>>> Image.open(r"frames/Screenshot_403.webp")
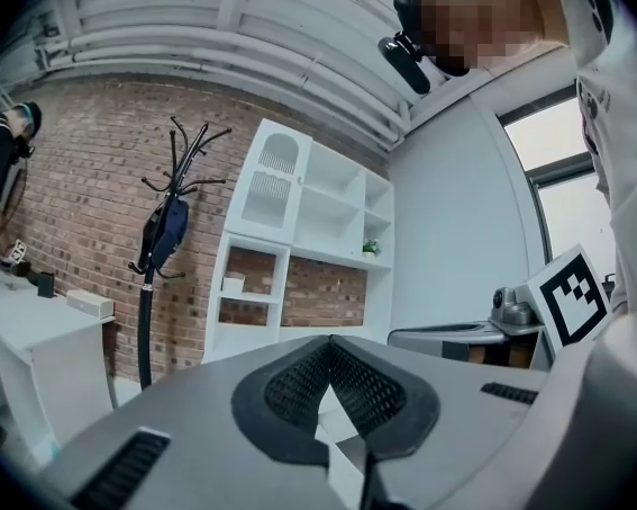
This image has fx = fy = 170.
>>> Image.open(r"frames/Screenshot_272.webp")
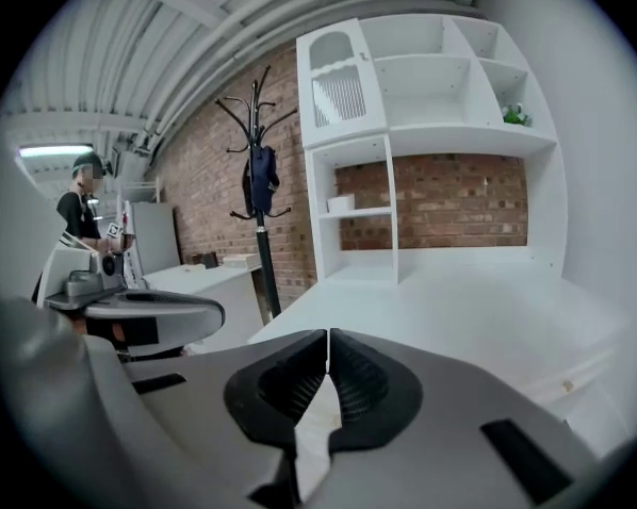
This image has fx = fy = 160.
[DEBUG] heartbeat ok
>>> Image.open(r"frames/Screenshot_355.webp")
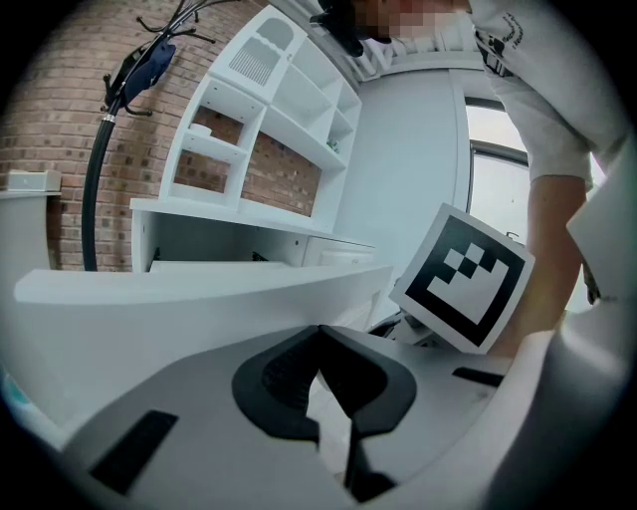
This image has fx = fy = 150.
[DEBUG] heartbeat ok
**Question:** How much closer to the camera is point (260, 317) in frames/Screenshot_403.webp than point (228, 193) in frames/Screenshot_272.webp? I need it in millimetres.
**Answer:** 222

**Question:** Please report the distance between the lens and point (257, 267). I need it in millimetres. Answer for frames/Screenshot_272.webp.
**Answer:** 1102

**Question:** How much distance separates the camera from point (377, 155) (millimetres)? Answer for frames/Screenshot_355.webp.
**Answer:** 1201

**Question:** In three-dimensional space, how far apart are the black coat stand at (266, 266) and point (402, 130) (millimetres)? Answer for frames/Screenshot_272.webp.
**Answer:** 754

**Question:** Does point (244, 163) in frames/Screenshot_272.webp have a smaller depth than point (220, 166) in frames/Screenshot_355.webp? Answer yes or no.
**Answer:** no

